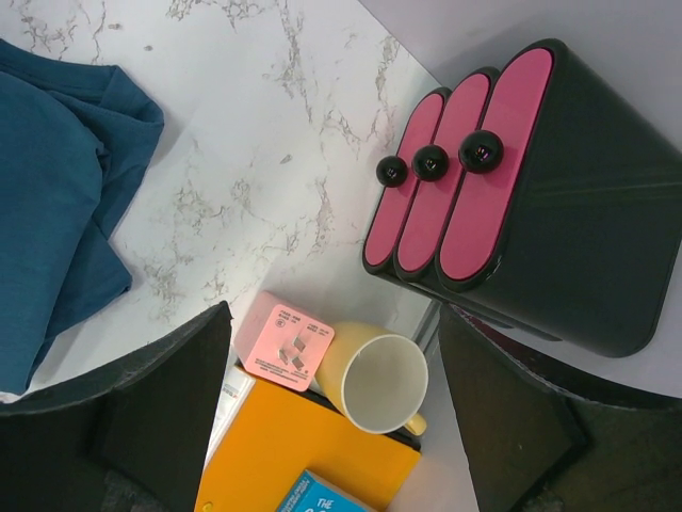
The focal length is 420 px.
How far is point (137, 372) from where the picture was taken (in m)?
0.087

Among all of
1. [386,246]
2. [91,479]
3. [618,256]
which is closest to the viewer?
[91,479]

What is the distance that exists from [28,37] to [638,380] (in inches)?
21.37

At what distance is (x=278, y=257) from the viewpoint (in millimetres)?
395

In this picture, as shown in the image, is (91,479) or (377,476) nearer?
(91,479)

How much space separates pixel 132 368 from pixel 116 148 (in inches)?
10.90

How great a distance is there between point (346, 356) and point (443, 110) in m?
0.237

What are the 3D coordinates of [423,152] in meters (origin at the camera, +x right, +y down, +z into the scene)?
(0.069, -0.086, 0.341)

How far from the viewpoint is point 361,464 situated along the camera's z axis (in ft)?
1.423

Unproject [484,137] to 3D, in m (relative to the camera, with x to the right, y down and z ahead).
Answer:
(0.100, -0.082, 0.285)

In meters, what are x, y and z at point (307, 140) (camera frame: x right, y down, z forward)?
(-0.030, -0.112, 0.399)

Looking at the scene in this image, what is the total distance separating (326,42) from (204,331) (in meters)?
0.363

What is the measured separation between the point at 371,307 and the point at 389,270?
0.240 feet

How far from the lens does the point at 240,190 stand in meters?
0.376

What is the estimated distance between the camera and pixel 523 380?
0.269 feet

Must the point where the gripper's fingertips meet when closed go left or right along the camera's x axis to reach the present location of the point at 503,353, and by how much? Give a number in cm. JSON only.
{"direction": "right", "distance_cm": 4.0}

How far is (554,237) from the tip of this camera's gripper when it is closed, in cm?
20.4

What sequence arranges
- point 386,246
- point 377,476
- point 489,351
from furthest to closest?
point 377,476, point 386,246, point 489,351

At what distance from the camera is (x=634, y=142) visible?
0.314 metres

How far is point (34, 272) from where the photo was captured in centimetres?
28.7

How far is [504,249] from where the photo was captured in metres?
0.267

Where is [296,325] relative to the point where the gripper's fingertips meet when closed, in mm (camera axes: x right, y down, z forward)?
(-33, 36, 192)

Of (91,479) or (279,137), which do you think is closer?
(91,479)

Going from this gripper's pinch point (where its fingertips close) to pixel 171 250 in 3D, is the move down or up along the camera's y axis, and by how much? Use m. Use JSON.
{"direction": "up", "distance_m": 0.026}

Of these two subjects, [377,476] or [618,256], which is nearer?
[618,256]

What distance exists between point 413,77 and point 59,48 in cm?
32.3

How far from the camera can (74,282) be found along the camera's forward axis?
318 mm
